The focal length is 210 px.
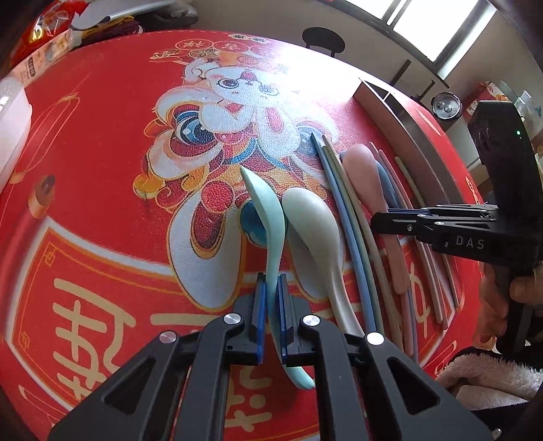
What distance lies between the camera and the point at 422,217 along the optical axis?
0.407ft

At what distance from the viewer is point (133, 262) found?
0.367ft

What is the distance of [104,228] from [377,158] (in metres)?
0.276

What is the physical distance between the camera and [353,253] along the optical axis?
6.23 inches

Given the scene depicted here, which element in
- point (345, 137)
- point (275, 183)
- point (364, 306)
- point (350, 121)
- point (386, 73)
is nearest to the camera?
point (364, 306)

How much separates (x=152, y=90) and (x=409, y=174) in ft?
1.153

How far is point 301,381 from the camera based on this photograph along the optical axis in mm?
103

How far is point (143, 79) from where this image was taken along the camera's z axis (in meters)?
0.187

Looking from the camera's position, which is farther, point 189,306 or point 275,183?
point 275,183

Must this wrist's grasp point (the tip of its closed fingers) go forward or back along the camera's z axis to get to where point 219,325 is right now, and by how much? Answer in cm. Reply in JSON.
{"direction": "back", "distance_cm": 5.6}

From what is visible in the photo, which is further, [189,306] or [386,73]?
[386,73]

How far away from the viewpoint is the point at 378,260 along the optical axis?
157 mm

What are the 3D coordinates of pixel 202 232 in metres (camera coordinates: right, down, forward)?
(-0.045, 0.005, 0.134)

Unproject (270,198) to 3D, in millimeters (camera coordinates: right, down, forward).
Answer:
(0, -17, 132)

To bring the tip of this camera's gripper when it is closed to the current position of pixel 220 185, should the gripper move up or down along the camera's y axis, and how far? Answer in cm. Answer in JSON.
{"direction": "up", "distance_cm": 6.5}

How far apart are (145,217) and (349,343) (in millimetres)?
141

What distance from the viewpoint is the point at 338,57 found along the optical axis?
3.095ft

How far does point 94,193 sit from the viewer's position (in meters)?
0.119

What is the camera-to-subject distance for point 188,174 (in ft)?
0.490

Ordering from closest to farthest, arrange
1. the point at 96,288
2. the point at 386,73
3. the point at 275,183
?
the point at 96,288, the point at 275,183, the point at 386,73

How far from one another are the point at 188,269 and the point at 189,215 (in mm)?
38

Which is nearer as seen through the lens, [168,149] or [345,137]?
[168,149]

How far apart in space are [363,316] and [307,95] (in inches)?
11.18

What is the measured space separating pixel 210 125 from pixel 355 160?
0.468 feet

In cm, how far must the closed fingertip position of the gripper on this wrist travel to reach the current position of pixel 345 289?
5.7

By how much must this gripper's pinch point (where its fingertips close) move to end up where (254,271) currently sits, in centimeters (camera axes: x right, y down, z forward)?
(-1.0, -0.5, 0.3)

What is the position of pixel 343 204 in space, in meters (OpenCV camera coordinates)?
(0.064, -0.019, 0.175)
